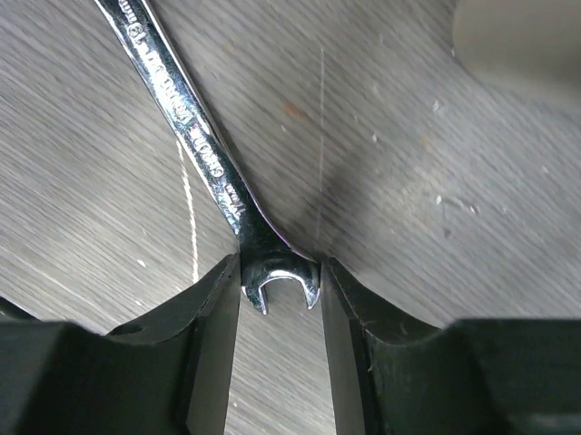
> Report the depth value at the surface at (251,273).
Approx. 14.9 cm
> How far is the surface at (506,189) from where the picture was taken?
Approx. 13.0 cm
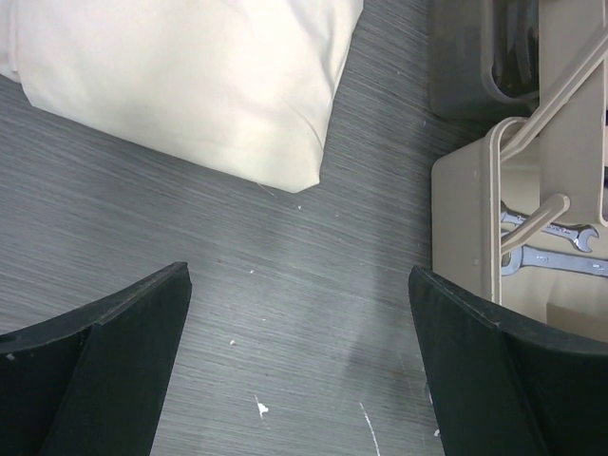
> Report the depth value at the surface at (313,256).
Approx. 34.9 cm
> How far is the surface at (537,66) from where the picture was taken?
Approx. 27.1 cm
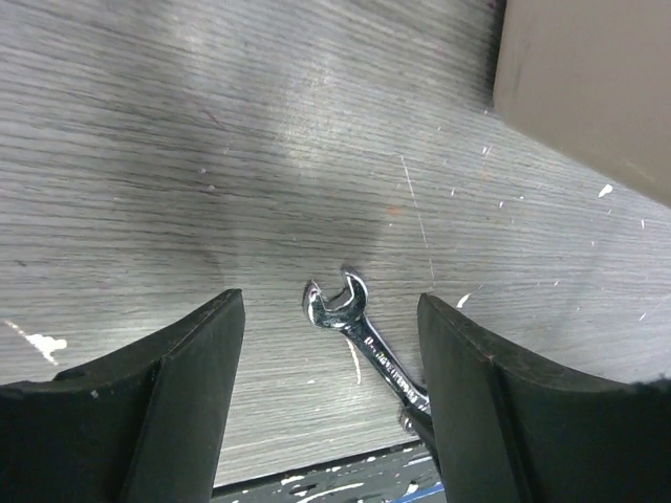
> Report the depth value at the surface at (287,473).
Approx. 23.5 cm
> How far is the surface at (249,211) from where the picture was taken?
Approx. 14.5 cm
